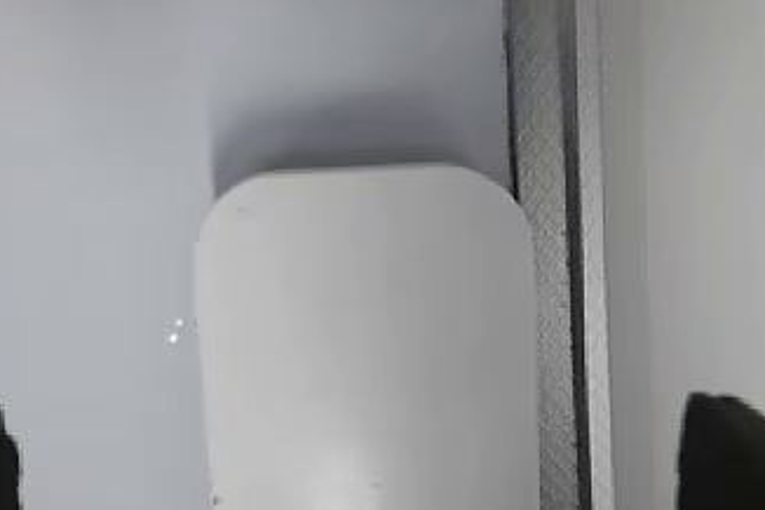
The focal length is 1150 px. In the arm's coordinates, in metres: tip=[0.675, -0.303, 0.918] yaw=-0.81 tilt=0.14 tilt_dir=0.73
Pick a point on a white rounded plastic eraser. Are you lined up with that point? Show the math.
White rounded plastic eraser: at (367, 304)
Spot straight below the gripper: (331, 231)
Error right in the picture ≈ 0.007 m
Error up in the picture ≈ -0.014 m
Picture right, in the arm's axes = (cos(yaw), sin(yaw)) = (cos(-0.81), sin(-0.81)) = (0.689, -0.724)
Picture up, in the arm's axes = (-sin(yaw), cos(yaw)) = (0.724, 0.689)
Move = error right × picture right + error up × picture up = 0.007 × (0.689, -0.724) + (-0.014) × (0.724, 0.689) = (-0.005, -0.015) m
New position = tip + move = (0.675, -0.303) + (-0.005, -0.015) = (0.670, -0.318) m
Distance to move = √((-0.005)² + (-0.015)²) = 0.016 m
Lined up (within 0.02 m)? 0.016 < 0.02, so yes
